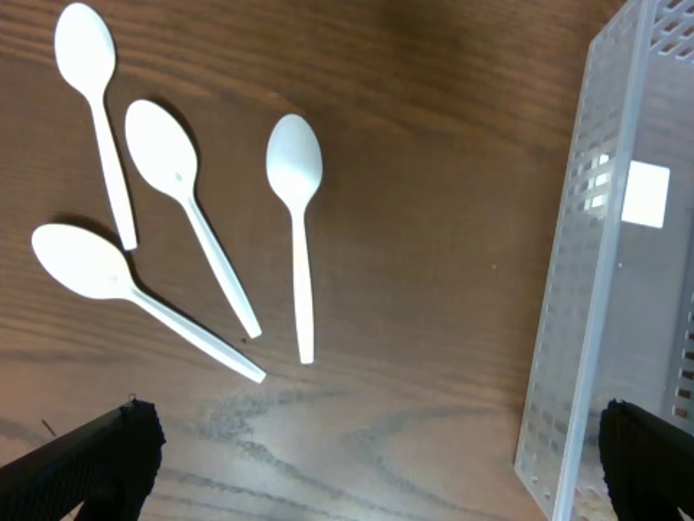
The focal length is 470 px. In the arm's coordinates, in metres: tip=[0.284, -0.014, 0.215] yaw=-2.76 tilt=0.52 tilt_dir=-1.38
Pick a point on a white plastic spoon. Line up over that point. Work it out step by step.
White plastic spoon: pixel (84, 44)
Going straight down, the gripper lands at: (337, 329)
Gap right in the image ≈ -0.171 m
Gap up in the image ≈ 0.187 m
Image right, in the arm's axes = (cos(yaw), sin(yaw)) = (cos(-2.76), sin(-2.76)) = (-0.928, -0.372)
Image up, in the arm's axes = (-sin(yaw), cos(yaw)) = (0.372, -0.928)
Move = gap right * image right + gap up * image up = -0.171 * (-0.928, -0.372) + 0.187 * (0.372, -0.928) = (0.228, -0.110) m
Goal = tip + move = (0.284, -0.014) + (0.228, -0.110) = (0.512, -0.124) m
Length of the move = sqrt(0.228^2 + (-0.110)^2) = 0.253 m
Lined up before the move (within 0.02 m)? 0.253 >= 0.02, so no
